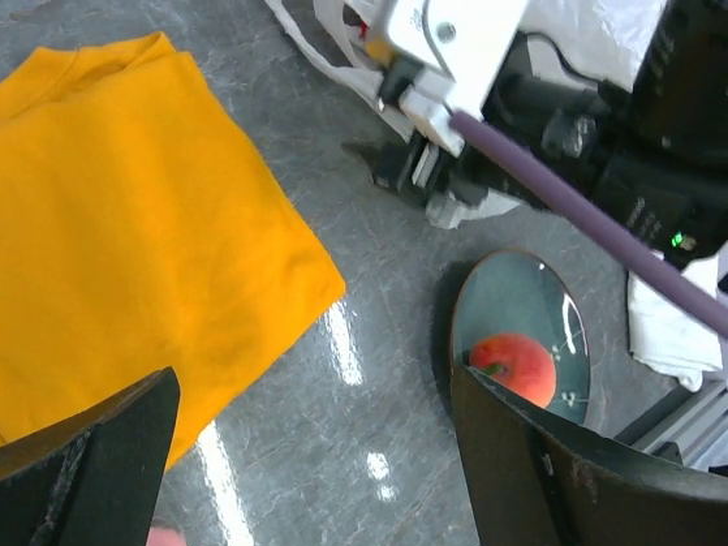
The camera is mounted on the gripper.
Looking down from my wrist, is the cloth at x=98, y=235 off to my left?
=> Yes
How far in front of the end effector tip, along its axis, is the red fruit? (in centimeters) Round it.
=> It's 16 centimetres.
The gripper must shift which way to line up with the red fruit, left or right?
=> Right!
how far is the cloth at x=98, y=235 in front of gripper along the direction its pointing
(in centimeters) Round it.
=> Still 15 centimetres.
